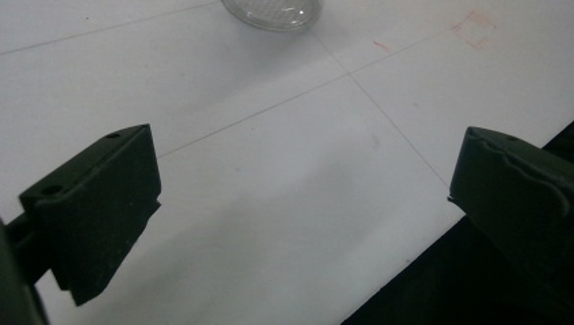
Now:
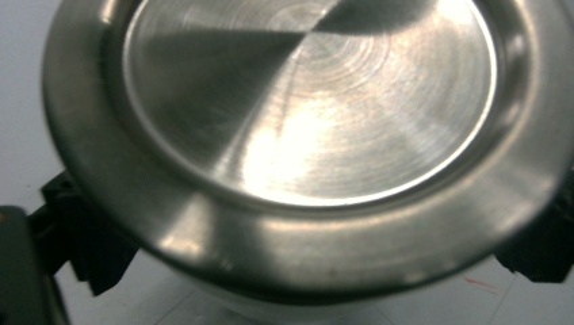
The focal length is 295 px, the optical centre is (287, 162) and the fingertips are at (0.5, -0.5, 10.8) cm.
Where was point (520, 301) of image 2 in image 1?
[404, 58]
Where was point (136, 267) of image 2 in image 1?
out of view
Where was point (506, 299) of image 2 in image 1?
[394, 55]
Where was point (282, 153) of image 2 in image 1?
out of view
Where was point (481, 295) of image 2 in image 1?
[379, 49]
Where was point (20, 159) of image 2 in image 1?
out of view
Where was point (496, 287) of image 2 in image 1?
[389, 48]
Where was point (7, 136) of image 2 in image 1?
out of view
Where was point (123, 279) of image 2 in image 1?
out of view
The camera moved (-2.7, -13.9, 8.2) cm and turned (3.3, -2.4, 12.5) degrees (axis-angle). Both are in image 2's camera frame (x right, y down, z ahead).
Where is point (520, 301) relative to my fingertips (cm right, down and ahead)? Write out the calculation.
In image 1: (404, 58)
Lens distortion: small
Without the rotation = (404, 58) rotated by (-3.3, 2.4, -12.5) degrees = (392, 51)
Parallax in y = 51 - 301 = -250 px
Pixels from centre = 51 - 162 = -111 px
Depth = (focal length * move down - pixels from centre * move ahead) / parallax = (295 * (-13.9) - (-111) * 8.2) / (-250) = (-4100.5 - (-910.2)) / (-250) = -3190.3 / (-250) = 12.8 cm
Right of the camera = (x - centre x) * depth / focal length = (520 - 287) * 12.8 / 295 = 10.1 cm
Down from the camera = (y - centre y) * depth / focal length = (301 - 162) * 12.8 / 295 = 6.0 cm
From the fingertips = (right, down, depth) - fingertips = (10.1, 6.0, 12.8) - (0.5, -0.5, 10.8) = (9.6, 6.5, 2.0) cm
Would the fingertips close on that exact spot? no
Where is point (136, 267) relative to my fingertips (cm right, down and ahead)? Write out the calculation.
In image 1: out of view, so can't triangulate
Estimated depth ≈ 12.5 cm
Right of the camera = (x - centre x) * depth / focal length = (136 - 287) * 12.5 / 295 = -6.4 cm
Down from the camera = (y - centre y) * depth / focal length = (267 - 162) * 12.5 / 295 = 4.4 cm
From the fingertips = (right, down, depth) - fingertips = (-6.4, 4.4, 12.5) - (0.5, -0.5, 10.8) = (-6.9, 4.9, 1.7) cm
Would the fingertips close on that exact spot? no
